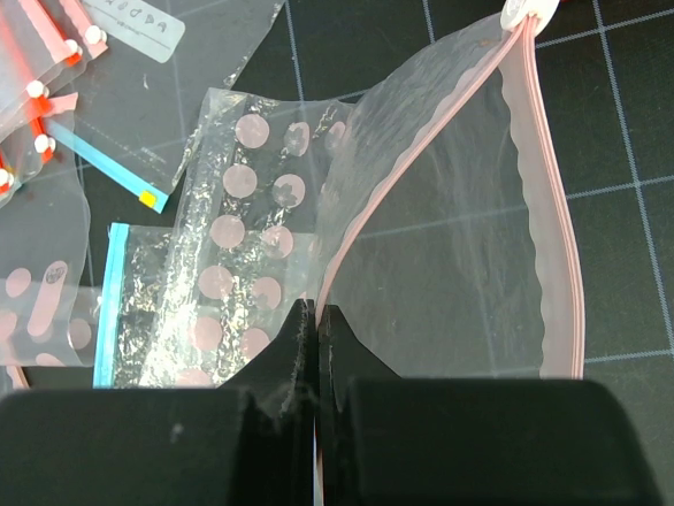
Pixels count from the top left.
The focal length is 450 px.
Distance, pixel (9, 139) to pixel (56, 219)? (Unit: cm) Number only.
9
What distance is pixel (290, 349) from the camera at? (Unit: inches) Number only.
4
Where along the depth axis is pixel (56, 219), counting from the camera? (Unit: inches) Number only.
15
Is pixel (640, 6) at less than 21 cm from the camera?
no
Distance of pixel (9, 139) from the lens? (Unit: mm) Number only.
395
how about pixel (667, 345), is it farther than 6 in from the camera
yes
